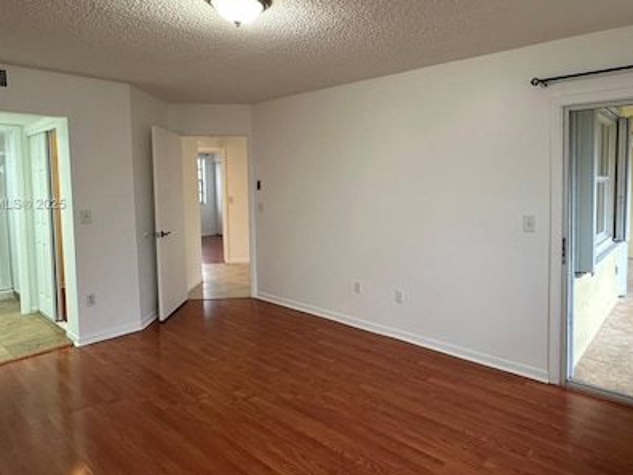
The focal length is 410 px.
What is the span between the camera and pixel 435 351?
3.59m

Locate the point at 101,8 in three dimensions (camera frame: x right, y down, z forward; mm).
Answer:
(-1165, -1275, 2382)

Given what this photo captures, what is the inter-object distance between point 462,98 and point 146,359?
3395 mm

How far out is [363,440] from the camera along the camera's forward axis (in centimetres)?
245

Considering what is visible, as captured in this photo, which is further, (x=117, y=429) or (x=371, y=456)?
(x=117, y=429)

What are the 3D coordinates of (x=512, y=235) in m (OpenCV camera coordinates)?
(1.50, -0.02, 2.97)

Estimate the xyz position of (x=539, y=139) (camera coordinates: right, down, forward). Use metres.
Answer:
(1.61, -0.70, 2.73)

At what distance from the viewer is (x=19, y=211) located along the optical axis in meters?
5.41

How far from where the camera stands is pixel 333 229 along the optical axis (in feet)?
14.6

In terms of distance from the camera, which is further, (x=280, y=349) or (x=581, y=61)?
(x=280, y=349)

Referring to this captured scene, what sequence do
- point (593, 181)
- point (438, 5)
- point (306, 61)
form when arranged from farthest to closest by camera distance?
point (306, 61), point (593, 181), point (438, 5)

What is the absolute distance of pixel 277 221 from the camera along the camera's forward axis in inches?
203

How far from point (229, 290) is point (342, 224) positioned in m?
2.41

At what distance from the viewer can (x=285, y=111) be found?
4771mm

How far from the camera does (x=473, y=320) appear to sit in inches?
130

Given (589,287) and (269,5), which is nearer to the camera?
(269,5)

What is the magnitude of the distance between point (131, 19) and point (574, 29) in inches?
108

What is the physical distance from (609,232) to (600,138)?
709mm

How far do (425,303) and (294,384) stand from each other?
1320 mm

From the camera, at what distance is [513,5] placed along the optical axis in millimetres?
2080

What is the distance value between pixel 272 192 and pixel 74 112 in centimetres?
209

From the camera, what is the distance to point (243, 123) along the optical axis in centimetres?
521

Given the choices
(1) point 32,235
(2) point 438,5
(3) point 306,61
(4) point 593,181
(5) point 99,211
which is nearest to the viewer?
(2) point 438,5
